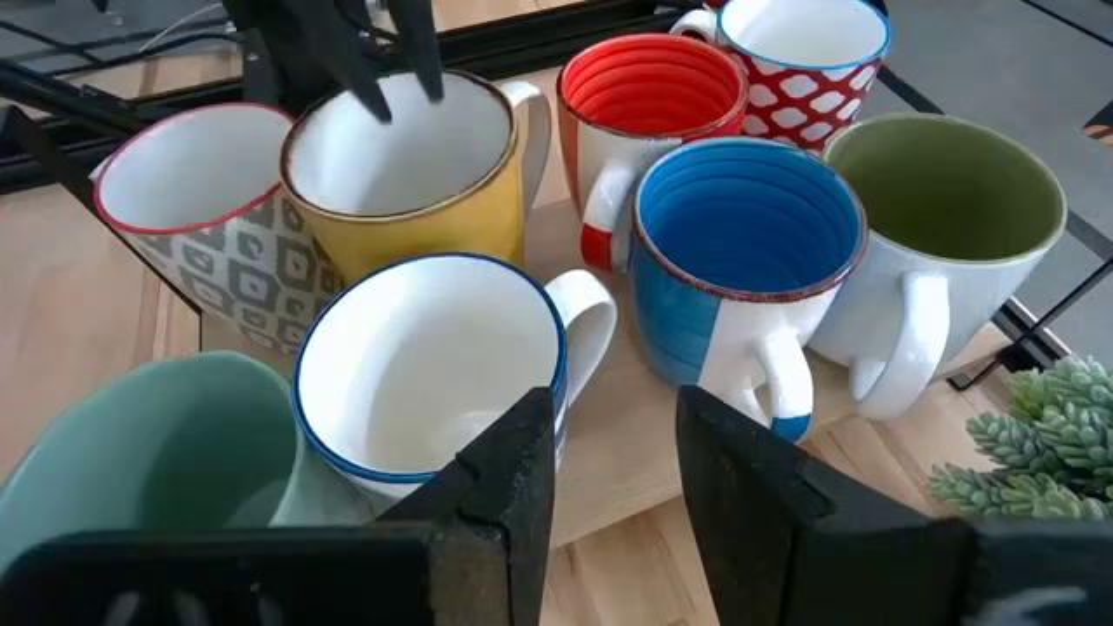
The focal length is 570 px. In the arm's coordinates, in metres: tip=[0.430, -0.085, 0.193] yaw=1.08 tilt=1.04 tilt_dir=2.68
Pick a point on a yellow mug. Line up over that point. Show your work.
Yellow mug: at (409, 166)
Where the gripper would land: (612, 624)
Offset right in the picture ≈ -0.086 m
Offset up in the picture ≈ 0.161 m
Picture right, in the arm's axes = (cos(yaw), sin(yaw)) = (cos(1.08), sin(1.08)) = (0.471, 0.882)
Picture up, in the arm's axes = (-sin(yaw), cos(yaw)) = (-0.882, 0.471)
Move = offset right × picture right + offset up × picture up = -0.086 × (0.471, 0.882) + 0.161 × (-0.882, 0.471) = (-0.183, 0.000) m
New position = tip + move = (0.430, -0.085) + (-0.183, 0.000) = (0.247, -0.085) m
Length of the move = √((-0.183)² + 0.000²) = 0.183 m
Lined up before the move (within 0.02 m)? 0.183 ≥ 0.02, so no
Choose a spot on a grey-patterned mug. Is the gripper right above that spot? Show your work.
Grey-patterned mug: at (183, 209)
Where the gripper would land: (612, 624)
Offset right in the picture ≈ -0.194 m
Offset up in the picture ≈ 0.148 m
Picture right, in the arm's axes = (cos(yaw), sin(yaw)) = (cos(1.08), sin(1.08)) = (0.471, 0.882)
Picture up, in the arm's axes = (-sin(yaw), cos(yaw)) = (-0.882, 0.471)
Move = offset right × picture right + offset up × picture up = -0.194 × (0.471, 0.882) + 0.148 × (-0.882, 0.471) = (-0.222, -0.101) m
New position = tip + move = (0.430, -0.085) + (-0.222, -0.101) = (0.208, -0.186) m
Length of the move = √((-0.222)² + (-0.101)²) = 0.244 m
Lined up (within 0.02 m)? 0.244 ≥ 0.02, so no
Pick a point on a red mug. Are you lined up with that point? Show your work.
Red mug: at (653, 105)
Where the gripper would land: (612, 624)
Offset right in the picture ≈ 0.031 m
Offset up in the picture ≈ 0.223 m
Picture right, in the arm's axes = (cos(yaw), sin(yaw)) = (cos(1.08), sin(1.08)) = (0.471, 0.882)
Picture up, in the arm's axes = (-sin(yaw), cos(yaw)) = (-0.882, 0.471)
Move = offset right × picture right + offset up × picture up = 0.031 × (0.471, 0.882) + 0.223 × (-0.882, 0.471) = (-0.182, 0.132) m
New position = tip + move = (0.430, -0.085) + (-0.182, 0.132) = (0.248, 0.047) m
Length of the move = √((-0.182)² + 0.132²) = 0.225 m
Lined up (within 0.02 m)? 0.225 ≥ 0.02, so no
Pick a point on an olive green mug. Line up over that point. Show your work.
Olive green mug: at (948, 216)
Where the gripper would land: (612, 624)
Offset right in the picture ≈ 0.167 m
Offset up in the picture ≈ 0.153 m
Picture right, in the arm's axes = (cos(yaw), sin(yaw)) = (cos(1.08), sin(1.08)) = (0.471, 0.882)
Picture up, in the arm's axes = (-sin(yaw), cos(yaw)) = (-0.882, 0.471)
Move = offset right × picture right + offset up × picture up = 0.167 × (0.471, 0.882) + 0.153 × (-0.882, 0.471) = (-0.056, 0.219) m
New position = tip + move = (0.430, -0.085) + (-0.056, 0.219) = (0.374, 0.134) m
Length of the move = √((-0.056)² + 0.219²) = 0.226 m
Lined up before the move (within 0.02 m)? 0.226 ≥ 0.02, so no
